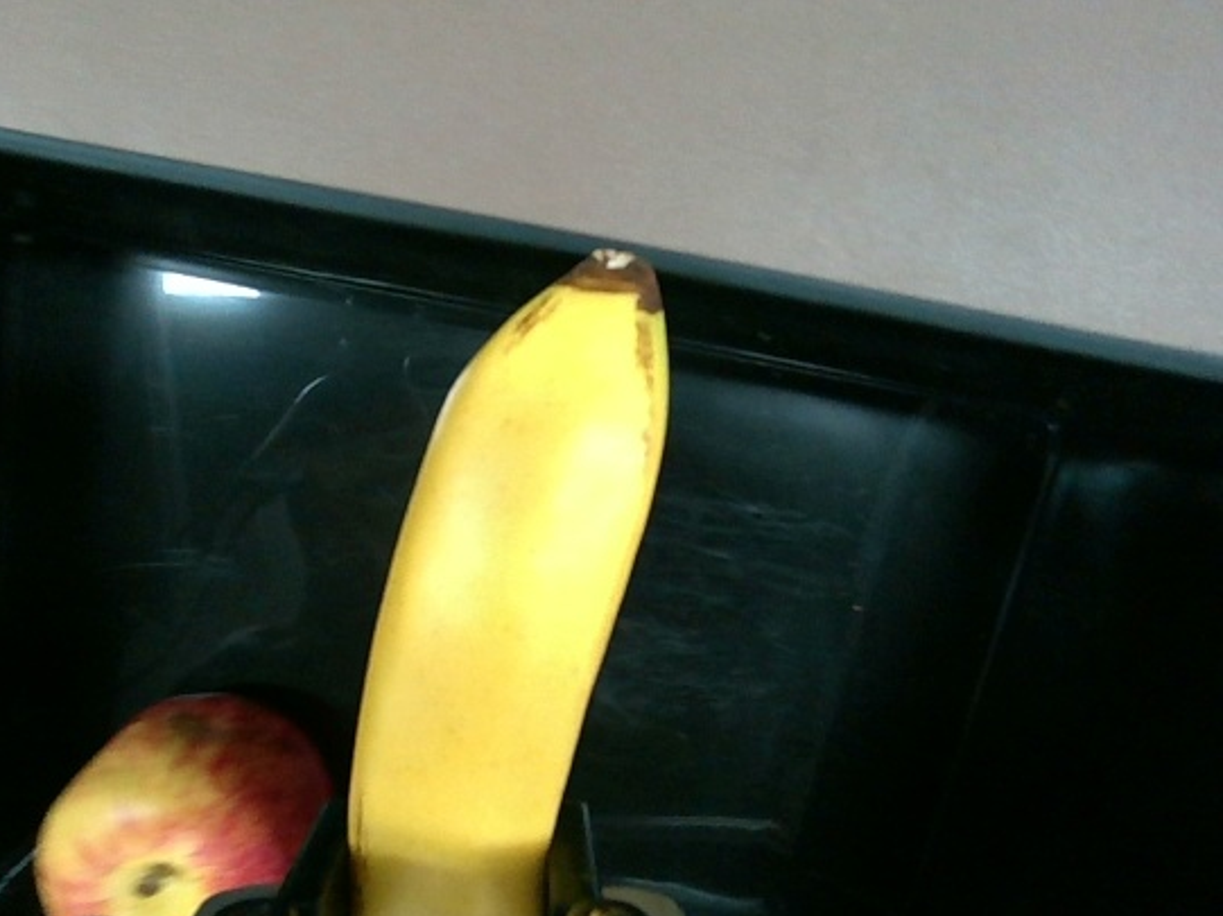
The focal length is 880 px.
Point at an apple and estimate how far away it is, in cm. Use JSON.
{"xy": [195, 806], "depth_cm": 20.7}
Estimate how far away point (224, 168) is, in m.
0.239
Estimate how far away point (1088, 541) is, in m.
0.235
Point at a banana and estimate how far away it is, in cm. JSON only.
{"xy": [527, 512], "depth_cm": 12.1}
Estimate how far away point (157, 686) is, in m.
0.269
